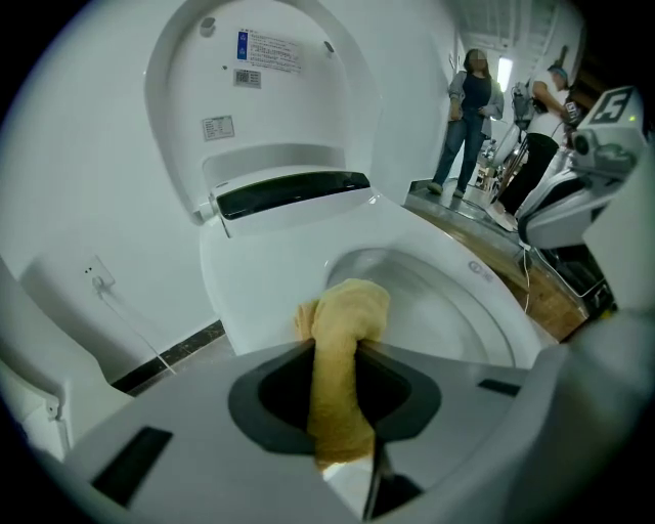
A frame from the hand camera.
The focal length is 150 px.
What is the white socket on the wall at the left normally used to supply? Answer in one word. Electricity
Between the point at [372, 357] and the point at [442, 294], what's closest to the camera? point at [372, 357]
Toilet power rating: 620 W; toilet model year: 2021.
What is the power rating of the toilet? 620 W
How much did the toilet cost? The photo doesn't show what the toilet cost, so I can't tell.
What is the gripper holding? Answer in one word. Cloth
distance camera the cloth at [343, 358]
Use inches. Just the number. 3.1
